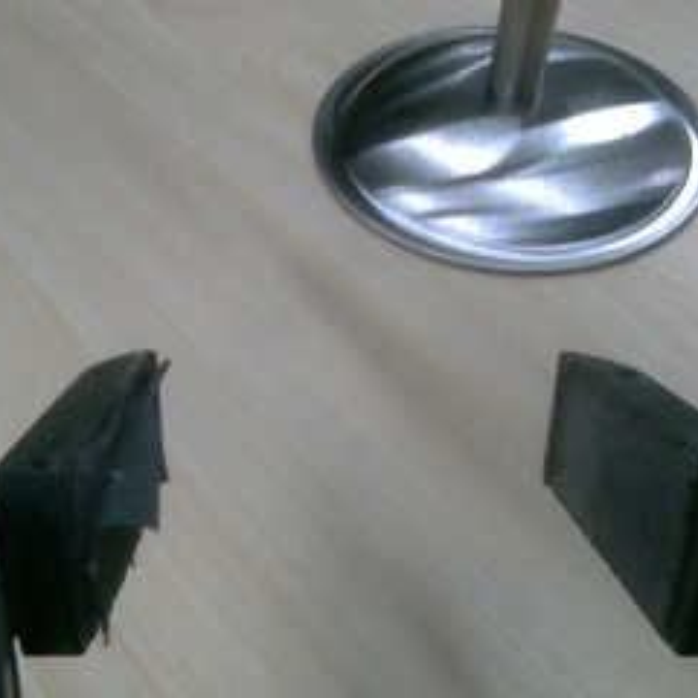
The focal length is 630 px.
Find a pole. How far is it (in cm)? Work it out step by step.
Pixel: (522, 45)
Edge pixels: (496, 48), (545, 56)
Size in pixels = √((545 - 496)² + (56 - 48)²) = 50 px
Physical size ≈ 1.7 cm
Depth = focal length · physical size / size in pixels = 630 · 1.7 / 50 = 21.4 cm
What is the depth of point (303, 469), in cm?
17.1
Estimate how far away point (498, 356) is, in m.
0.187
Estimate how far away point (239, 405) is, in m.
0.183
